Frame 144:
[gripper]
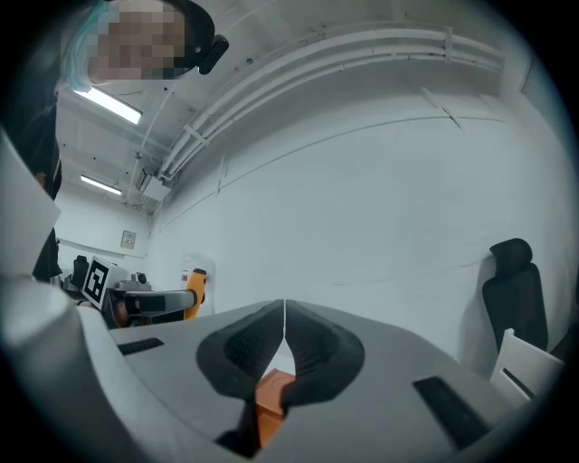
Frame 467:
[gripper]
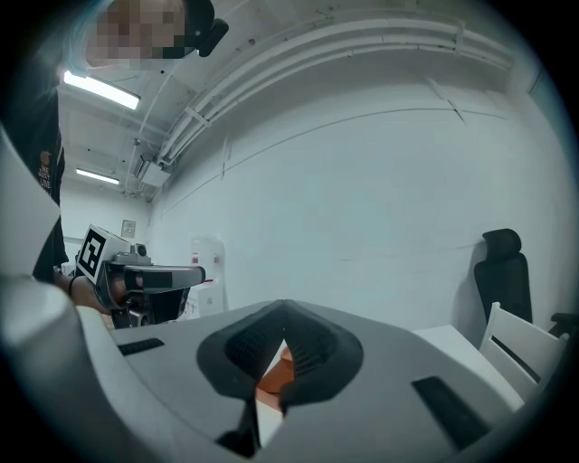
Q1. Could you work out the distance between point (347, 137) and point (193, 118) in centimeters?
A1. 190.5

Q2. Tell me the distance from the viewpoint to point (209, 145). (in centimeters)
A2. 194.8

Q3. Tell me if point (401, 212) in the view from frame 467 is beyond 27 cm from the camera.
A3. Yes

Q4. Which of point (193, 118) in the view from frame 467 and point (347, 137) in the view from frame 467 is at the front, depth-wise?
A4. point (347, 137) in the view from frame 467

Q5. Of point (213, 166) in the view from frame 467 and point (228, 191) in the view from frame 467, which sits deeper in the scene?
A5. point (213, 166) in the view from frame 467

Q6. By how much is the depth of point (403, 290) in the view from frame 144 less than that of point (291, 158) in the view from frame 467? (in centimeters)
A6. 55.4

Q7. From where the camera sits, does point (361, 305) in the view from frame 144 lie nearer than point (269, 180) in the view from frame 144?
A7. Yes

